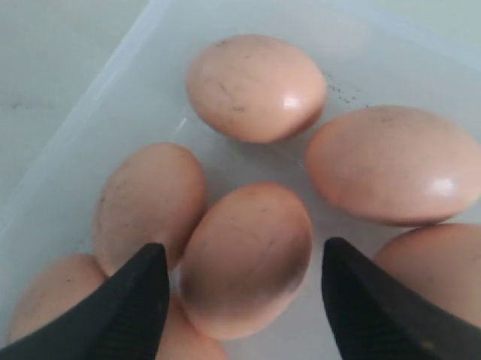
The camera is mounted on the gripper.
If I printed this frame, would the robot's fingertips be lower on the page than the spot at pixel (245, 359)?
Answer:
no
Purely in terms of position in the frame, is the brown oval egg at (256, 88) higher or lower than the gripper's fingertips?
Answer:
higher
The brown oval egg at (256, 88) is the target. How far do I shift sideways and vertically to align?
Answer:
right by 0.5 cm, up by 5.3 cm
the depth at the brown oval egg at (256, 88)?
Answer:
13.5 cm
